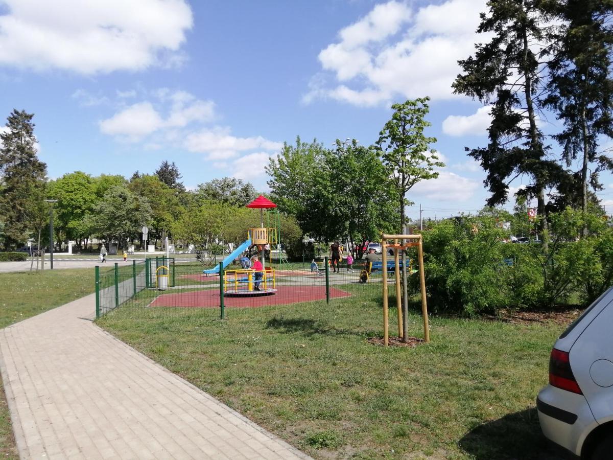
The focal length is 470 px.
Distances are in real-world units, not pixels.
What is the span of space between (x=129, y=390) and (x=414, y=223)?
35.6 meters

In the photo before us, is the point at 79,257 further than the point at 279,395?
Yes

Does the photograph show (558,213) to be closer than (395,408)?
No

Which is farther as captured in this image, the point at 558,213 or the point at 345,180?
the point at 345,180

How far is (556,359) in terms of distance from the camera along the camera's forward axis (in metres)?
3.20

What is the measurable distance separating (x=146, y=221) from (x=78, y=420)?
233 ft

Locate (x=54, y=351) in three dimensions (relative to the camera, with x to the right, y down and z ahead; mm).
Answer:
(-4414, 2129, 8258)

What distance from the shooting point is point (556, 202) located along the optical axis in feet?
79.2

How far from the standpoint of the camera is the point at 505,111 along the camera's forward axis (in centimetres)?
2423

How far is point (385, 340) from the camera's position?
7609 millimetres

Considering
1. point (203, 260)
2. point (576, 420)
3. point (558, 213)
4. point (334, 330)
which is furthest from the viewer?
point (203, 260)

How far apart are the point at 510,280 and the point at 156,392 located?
780cm

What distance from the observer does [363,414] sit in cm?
474

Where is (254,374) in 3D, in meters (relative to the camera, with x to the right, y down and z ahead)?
(-0.69, 1.91, 6.22)

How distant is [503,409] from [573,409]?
1882 millimetres

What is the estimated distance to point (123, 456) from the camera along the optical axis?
404 centimetres

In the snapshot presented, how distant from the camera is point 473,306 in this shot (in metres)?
9.88

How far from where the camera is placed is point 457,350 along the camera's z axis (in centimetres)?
712

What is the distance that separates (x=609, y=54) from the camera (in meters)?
21.4

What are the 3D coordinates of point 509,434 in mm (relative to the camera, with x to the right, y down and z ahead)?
(1795, 1808, 4160)

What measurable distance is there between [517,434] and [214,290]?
1446 centimetres

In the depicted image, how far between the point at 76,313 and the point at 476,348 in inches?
412

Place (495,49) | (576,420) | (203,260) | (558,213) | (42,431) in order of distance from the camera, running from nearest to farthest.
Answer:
(576,420), (42,431), (558,213), (495,49), (203,260)
